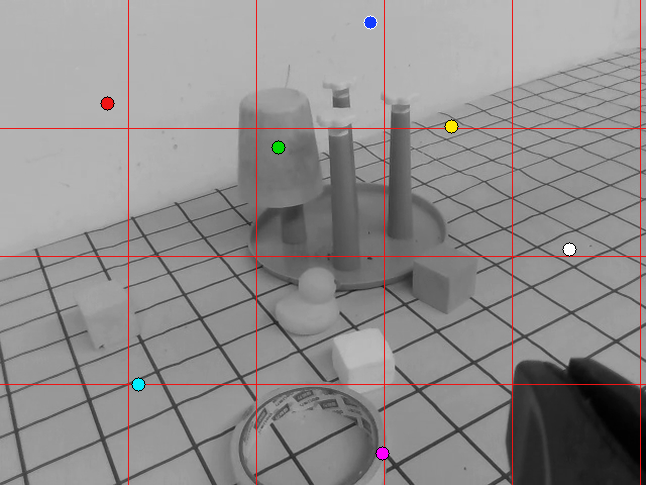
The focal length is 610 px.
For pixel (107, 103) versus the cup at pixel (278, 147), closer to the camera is the cup at pixel (278, 147).
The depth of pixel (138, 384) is 45.4 cm.
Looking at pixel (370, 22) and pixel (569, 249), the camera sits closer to pixel (569, 249).
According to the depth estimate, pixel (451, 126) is 85.2 cm from the camera.
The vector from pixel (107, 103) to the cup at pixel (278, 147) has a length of 21.5 cm.
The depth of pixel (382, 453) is 36.2 cm.
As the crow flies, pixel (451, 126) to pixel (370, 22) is 18.3 cm.
